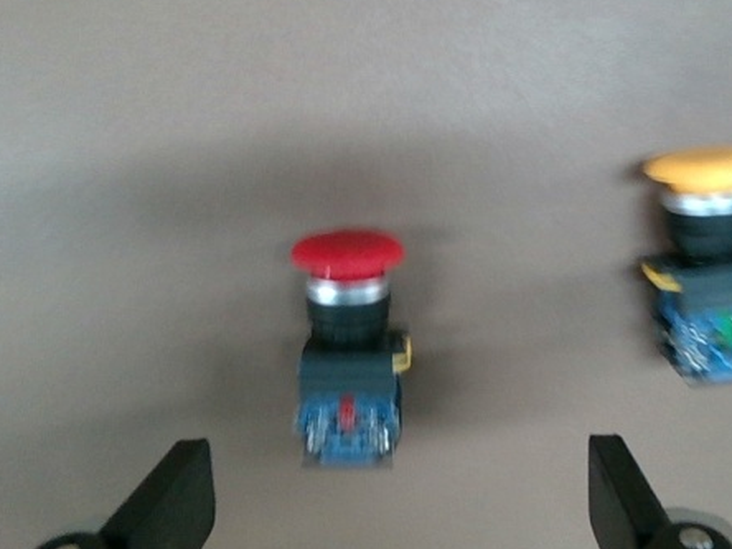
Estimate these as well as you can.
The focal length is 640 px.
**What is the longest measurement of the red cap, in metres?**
around 0.038 m

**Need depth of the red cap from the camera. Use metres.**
around 0.215 m

